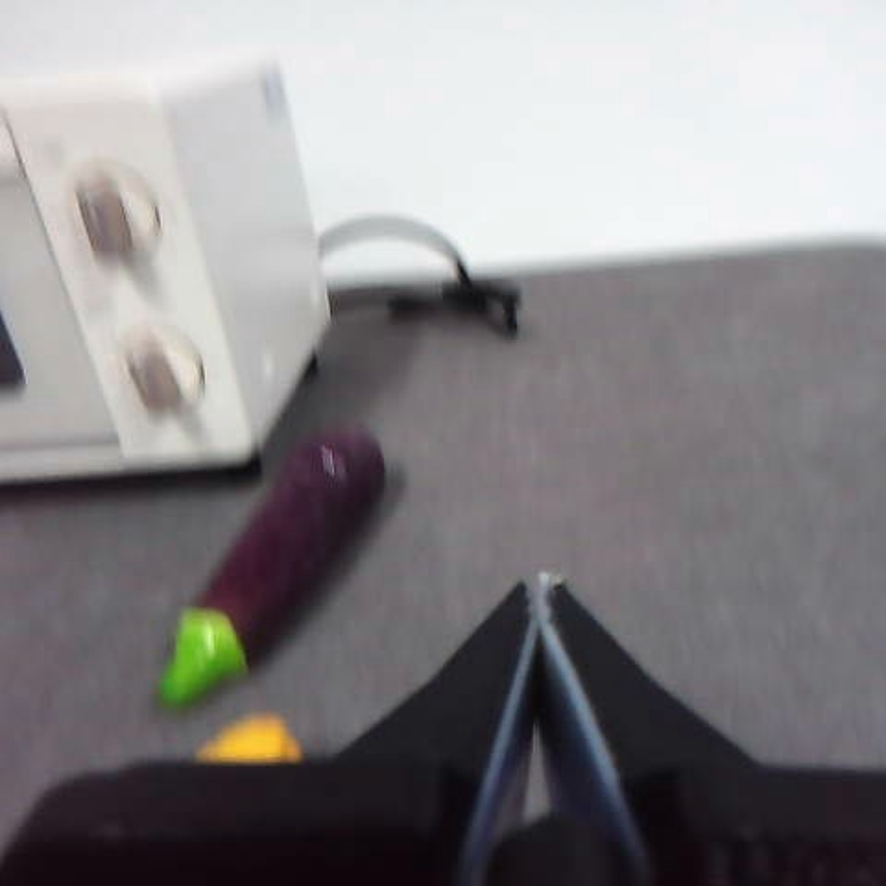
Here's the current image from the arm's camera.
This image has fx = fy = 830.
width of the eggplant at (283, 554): 4cm
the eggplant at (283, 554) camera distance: 34cm
